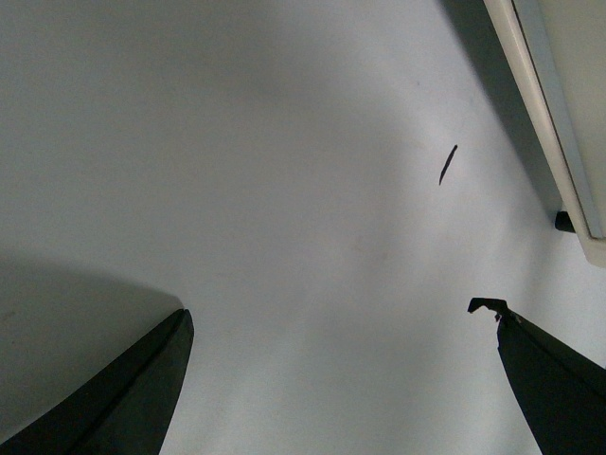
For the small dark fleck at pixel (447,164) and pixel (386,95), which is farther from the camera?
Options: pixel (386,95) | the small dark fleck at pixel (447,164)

the small dark fleck at pixel (447,164)

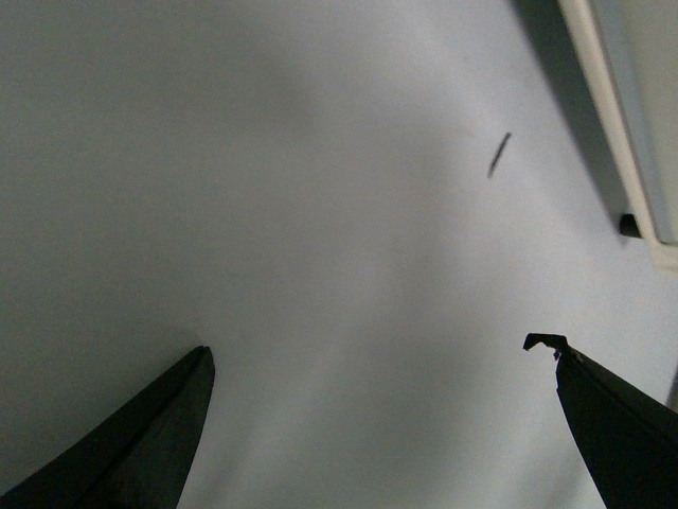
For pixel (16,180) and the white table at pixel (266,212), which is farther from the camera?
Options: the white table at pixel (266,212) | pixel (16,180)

the white table at pixel (266,212)

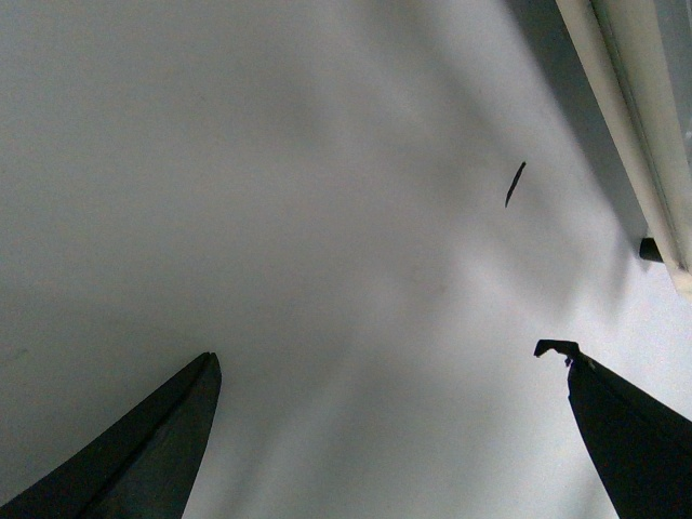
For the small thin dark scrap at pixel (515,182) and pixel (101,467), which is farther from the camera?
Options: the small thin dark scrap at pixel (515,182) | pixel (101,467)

the small thin dark scrap at pixel (515,182)

